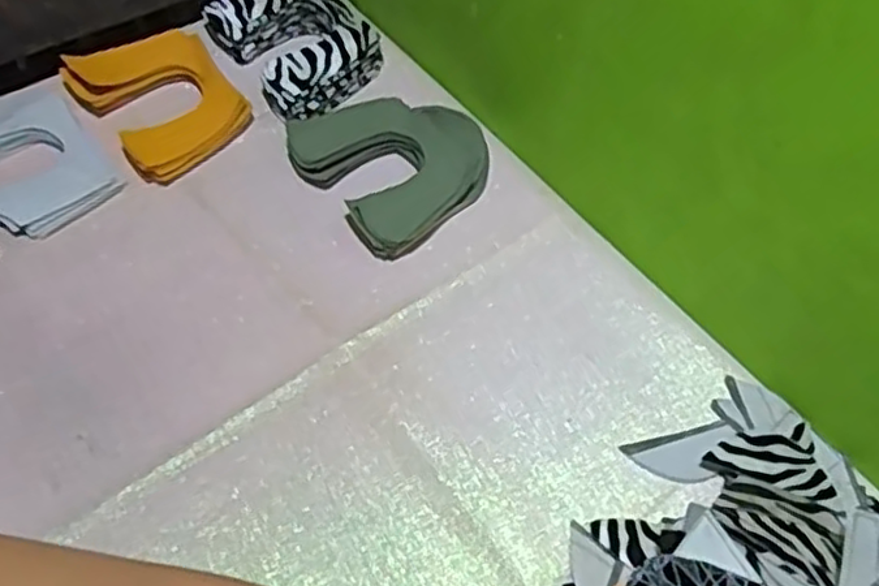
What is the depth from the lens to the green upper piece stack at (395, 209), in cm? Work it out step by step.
Edges: (288, 158), (489, 158)
Physical span across the view: about 19.3 cm
Apparent span = 489 - 288 = 201 px
Focal length: about 810 px
Depth = focal length * physical span / apparent span = 810 * 19.3 / 201 = 77.8 cm
